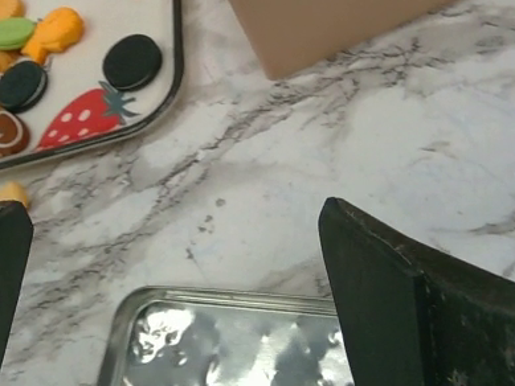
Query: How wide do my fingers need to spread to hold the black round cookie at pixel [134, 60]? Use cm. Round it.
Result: 4cm
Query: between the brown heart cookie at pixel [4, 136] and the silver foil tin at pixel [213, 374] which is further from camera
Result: the brown heart cookie
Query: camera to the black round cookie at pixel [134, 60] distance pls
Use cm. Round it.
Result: 38cm
